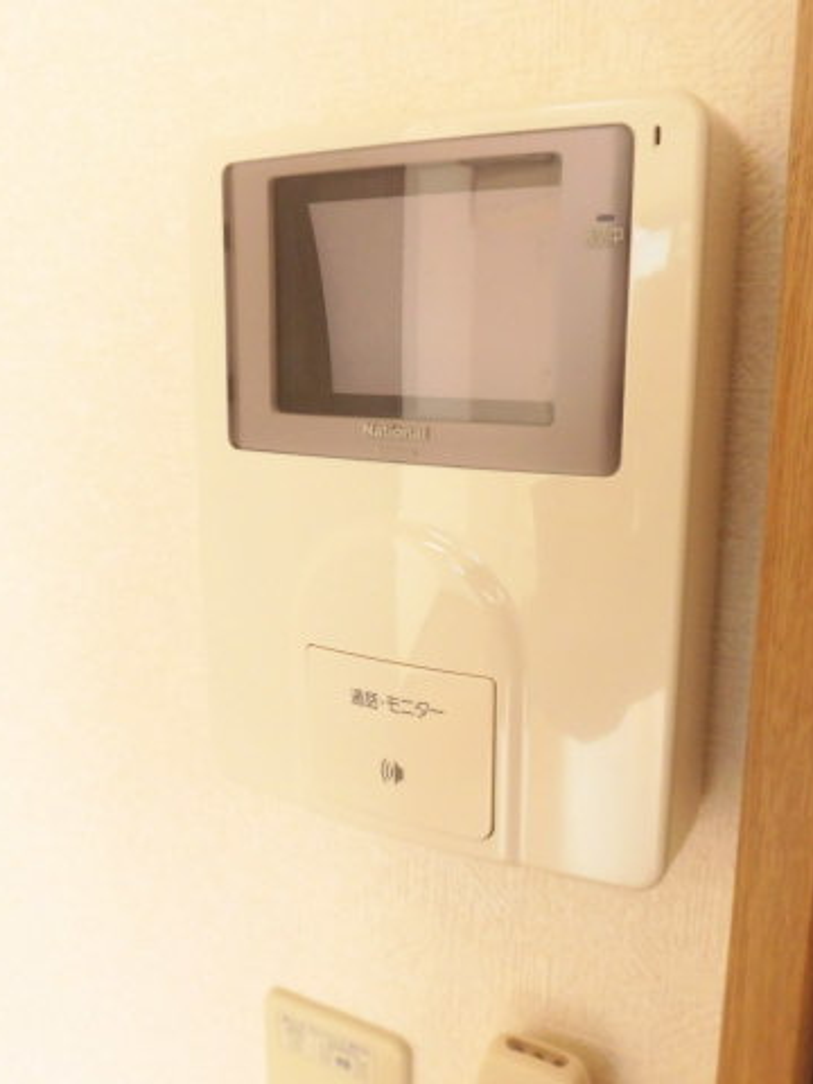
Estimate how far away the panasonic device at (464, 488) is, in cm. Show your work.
Opposite edges: (499, 114), (494, 862)
Physical span ≈ 22.6 cm
Apparent span = sqrt((499 - 494)^2 + (862 - 114)^2) = 748 px
Focal length ≈ 1000 px
Depth = focal length * physical span / apparent span = 1000 * 22.6 / 748 = 30.2 cm
